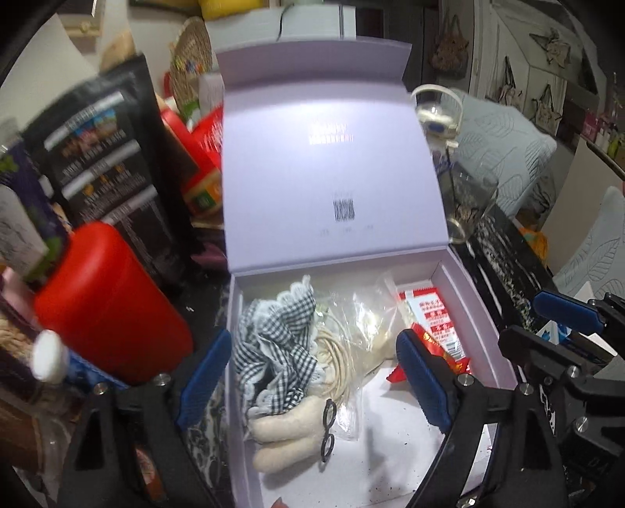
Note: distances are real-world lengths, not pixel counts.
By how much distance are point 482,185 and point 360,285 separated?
0.199 metres

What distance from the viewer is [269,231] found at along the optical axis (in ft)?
0.698

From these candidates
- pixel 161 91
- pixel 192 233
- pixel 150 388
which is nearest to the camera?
pixel 150 388

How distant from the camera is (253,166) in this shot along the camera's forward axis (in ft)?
0.701

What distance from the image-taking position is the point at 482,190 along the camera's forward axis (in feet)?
0.753

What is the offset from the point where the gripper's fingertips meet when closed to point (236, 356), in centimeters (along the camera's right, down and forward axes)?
(-5.1, 2.9, 2.0)

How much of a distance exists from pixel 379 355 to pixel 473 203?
21.9cm

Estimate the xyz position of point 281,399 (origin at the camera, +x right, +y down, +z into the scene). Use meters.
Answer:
(-0.018, 0.080, 0.124)

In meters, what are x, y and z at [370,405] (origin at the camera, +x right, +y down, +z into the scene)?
(0.051, 0.123, 0.177)

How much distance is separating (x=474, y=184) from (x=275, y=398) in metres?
0.297

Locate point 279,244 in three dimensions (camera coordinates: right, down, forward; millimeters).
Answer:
(-28, -18, 213)

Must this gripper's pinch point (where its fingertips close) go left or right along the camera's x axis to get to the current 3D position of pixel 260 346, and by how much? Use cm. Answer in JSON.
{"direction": "left", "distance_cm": 3.2}

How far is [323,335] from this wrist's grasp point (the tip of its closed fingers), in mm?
64

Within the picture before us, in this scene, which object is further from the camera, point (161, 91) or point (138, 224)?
point (161, 91)

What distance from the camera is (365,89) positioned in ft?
0.730

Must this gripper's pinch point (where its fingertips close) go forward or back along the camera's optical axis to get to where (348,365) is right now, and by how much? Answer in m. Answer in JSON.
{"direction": "forward", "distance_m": 0.049}

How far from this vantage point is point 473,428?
0.045 metres

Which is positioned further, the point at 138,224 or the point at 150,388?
the point at 138,224

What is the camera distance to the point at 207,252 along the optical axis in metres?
0.267

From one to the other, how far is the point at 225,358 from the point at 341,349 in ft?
0.353

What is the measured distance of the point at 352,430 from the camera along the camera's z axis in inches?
6.44

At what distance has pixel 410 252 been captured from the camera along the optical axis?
0.221m

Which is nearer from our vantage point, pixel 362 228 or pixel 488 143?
pixel 362 228

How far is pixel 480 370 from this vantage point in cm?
16.9

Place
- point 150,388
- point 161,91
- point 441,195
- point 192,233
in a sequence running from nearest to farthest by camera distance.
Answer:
point 150,388 < point 192,233 < point 441,195 < point 161,91

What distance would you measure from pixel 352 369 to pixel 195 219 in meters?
0.218

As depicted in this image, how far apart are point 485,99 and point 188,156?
1998 mm
